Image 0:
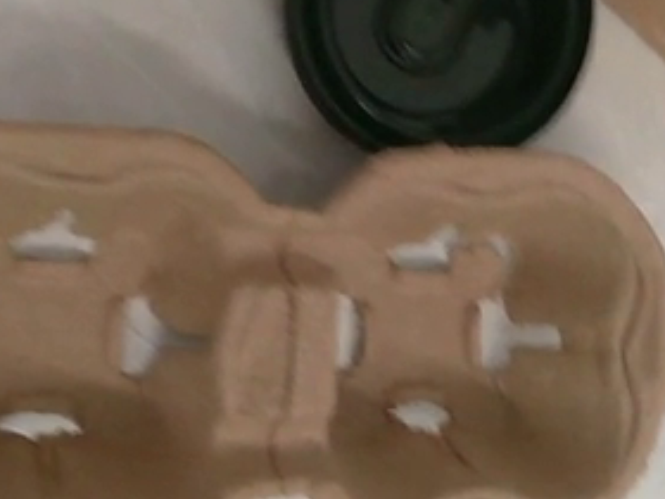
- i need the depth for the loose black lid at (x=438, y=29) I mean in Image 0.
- ~0.276m
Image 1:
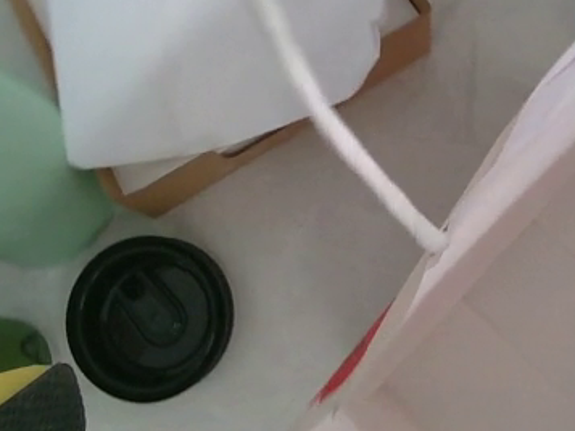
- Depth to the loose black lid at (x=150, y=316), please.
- ~0.378m
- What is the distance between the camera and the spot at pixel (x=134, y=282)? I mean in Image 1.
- ~0.378m
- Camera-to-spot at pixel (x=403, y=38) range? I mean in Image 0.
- ~0.272m
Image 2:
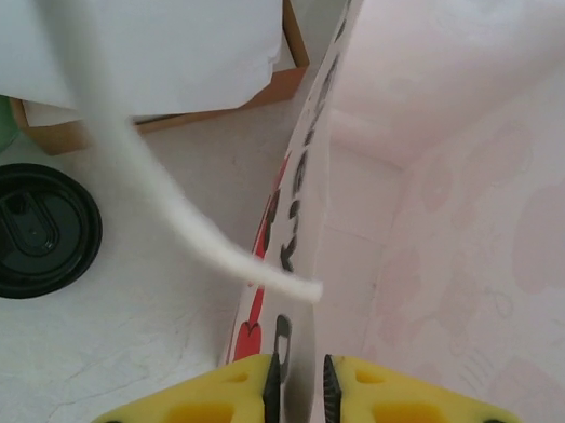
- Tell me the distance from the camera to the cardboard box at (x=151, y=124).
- ~0.329m
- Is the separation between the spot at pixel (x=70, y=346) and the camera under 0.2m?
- no
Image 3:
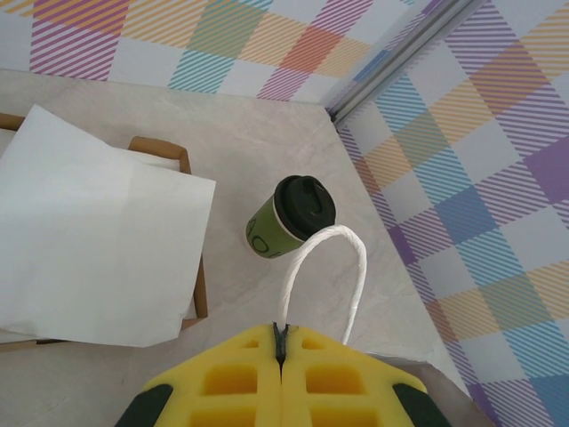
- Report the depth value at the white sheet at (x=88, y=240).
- ~0.330m
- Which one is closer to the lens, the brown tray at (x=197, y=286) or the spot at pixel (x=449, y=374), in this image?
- the brown tray at (x=197, y=286)
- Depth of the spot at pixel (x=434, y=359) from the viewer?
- ~0.614m
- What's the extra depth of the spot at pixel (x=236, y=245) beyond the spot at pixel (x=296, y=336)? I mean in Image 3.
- ~0.397m
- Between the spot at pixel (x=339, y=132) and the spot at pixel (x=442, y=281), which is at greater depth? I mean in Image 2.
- the spot at pixel (x=339, y=132)
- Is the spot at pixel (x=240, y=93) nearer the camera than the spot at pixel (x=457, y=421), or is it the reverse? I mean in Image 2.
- the spot at pixel (x=457, y=421)
